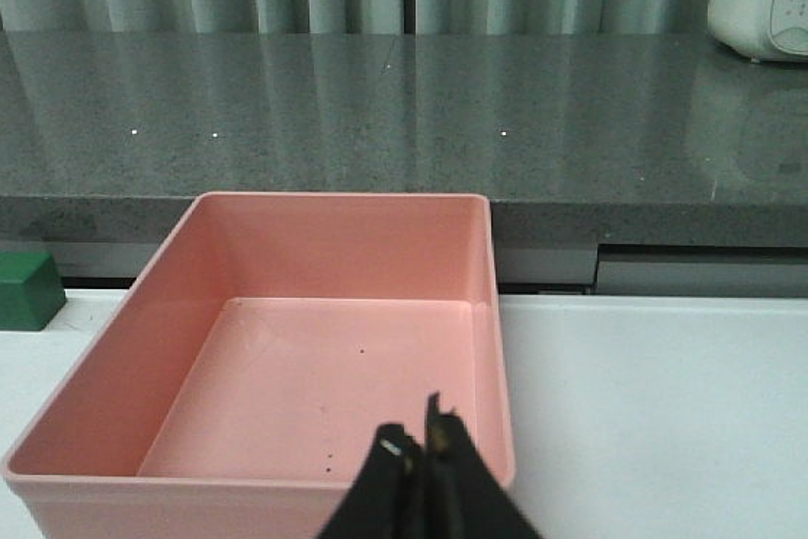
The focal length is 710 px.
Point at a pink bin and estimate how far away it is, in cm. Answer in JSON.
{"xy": [291, 324], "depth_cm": 60.1}
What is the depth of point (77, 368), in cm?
39.8
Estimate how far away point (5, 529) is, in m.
0.430
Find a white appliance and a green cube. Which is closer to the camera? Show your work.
White appliance: at (788, 5), depth ≈ 88.4 cm
Green cube: at (16, 289), depth ≈ 58.3 cm
Depths: 58.3 < 88.4
Closer to the camera: green cube
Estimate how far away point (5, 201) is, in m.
0.617
